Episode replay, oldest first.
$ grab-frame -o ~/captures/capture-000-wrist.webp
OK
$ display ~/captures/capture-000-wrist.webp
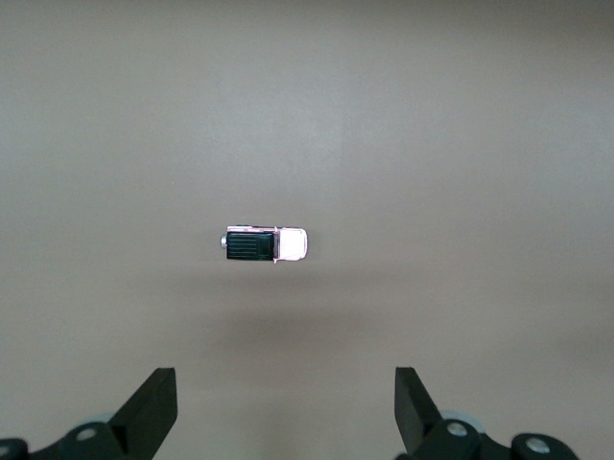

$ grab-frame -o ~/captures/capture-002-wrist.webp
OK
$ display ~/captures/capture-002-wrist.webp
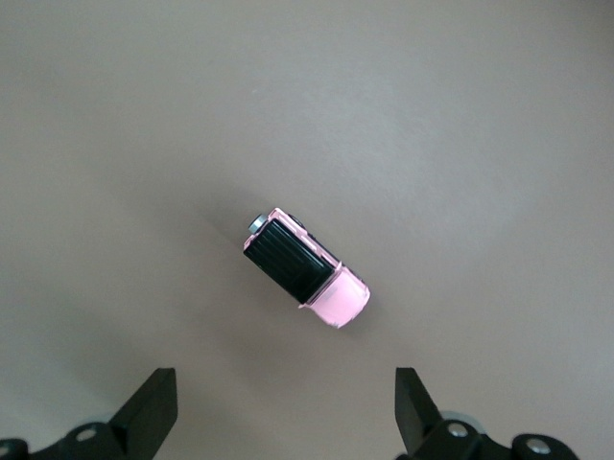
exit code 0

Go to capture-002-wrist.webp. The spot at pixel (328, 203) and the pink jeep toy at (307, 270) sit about 7.4 cm from each other.
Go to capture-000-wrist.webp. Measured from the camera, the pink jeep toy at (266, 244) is 56.6 cm away.
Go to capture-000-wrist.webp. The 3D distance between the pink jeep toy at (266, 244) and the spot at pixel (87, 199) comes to 30.0 cm.
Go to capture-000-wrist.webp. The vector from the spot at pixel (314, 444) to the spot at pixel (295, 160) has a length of 49.6 cm.
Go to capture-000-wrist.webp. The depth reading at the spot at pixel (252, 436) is 65.0 cm.
